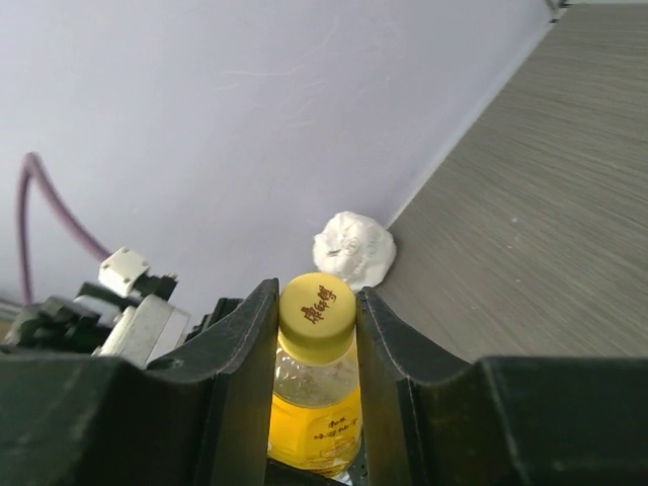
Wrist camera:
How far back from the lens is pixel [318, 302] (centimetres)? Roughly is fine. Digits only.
14
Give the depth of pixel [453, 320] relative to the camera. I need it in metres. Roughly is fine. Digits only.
0.59
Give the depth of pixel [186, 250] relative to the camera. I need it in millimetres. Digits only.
772
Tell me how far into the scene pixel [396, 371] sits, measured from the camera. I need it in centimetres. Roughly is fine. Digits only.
7
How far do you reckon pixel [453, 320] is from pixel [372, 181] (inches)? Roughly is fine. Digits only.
14
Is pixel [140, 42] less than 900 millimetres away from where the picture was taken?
yes
